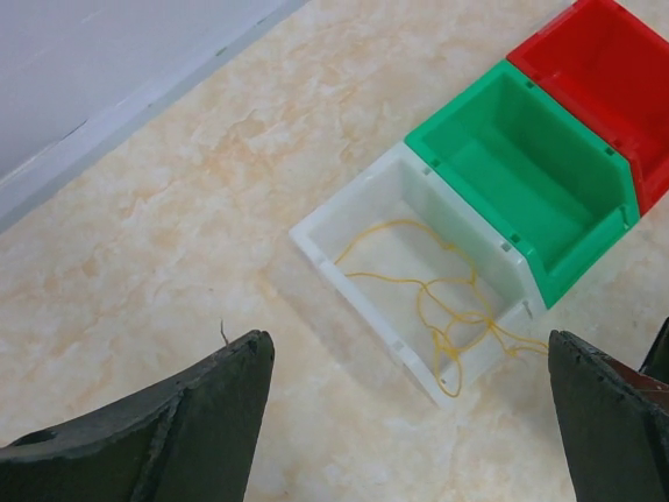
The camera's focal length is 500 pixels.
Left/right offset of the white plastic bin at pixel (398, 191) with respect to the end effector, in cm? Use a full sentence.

For the fingers to line up with the white plastic bin at pixel (398, 191), the hand should shift 1.0 centimeters to the left.

